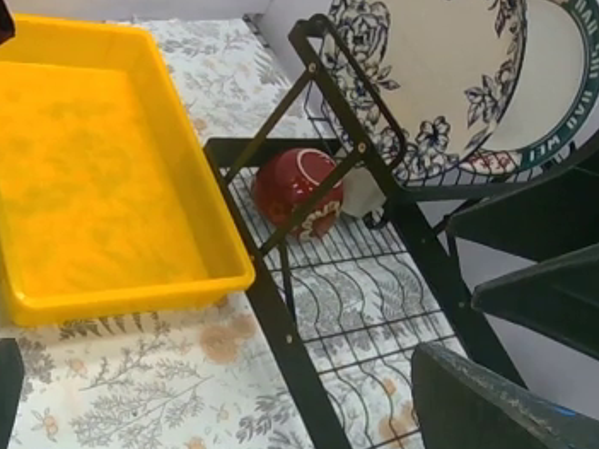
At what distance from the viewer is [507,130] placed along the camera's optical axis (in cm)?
69.0

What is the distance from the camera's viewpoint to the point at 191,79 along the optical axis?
3.038 ft

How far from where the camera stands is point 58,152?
0.718 m

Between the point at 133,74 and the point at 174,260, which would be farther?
the point at 133,74

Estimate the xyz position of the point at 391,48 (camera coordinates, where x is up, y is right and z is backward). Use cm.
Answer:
(15.4, 8.0, -61.8)

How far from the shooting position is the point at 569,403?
88.8 cm

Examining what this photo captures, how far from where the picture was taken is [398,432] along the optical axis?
729 millimetres

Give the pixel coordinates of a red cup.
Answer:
[299, 188]

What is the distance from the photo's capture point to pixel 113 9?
915 millimetres

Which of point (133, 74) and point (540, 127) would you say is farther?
point (133, 74)

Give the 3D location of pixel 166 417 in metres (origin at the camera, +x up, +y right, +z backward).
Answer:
(-0.179, -0.123, -0.601)

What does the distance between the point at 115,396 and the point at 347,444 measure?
0.708ft

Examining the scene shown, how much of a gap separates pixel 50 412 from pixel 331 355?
31.8 centimetres

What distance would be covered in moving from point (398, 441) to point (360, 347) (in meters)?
0.112

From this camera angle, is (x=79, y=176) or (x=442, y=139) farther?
(x=79, y=176)

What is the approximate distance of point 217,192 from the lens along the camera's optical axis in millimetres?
722

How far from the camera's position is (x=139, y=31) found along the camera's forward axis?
0.823 m

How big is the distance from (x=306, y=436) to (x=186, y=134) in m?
0.356
